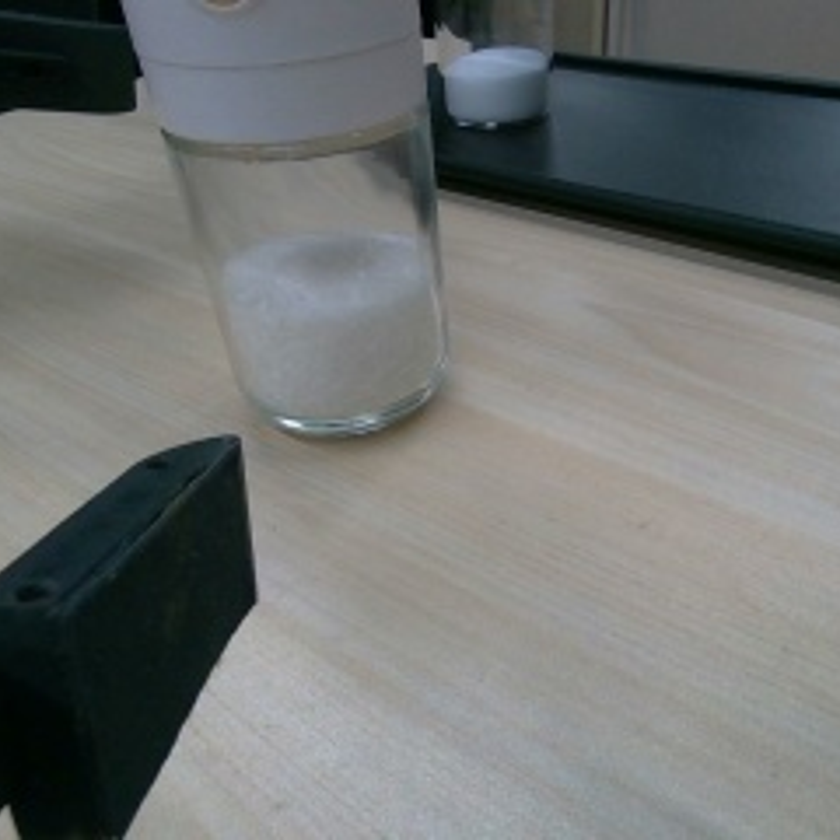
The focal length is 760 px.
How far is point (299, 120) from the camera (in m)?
0.147
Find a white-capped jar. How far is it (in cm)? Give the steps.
Position in the image: (320, 264)
Opposite edges: (193, 223), (437, 200)
Size in the image = sqrt((437 - 193)**2 + (223 - 200)**2) = 245 px
Actual size ~ 5.5 cm
Depth = focal length * actual size / size in the image = 760 * 5.5 / 245 = 17.1 cm
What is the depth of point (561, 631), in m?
0.156
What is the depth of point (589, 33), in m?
1.730
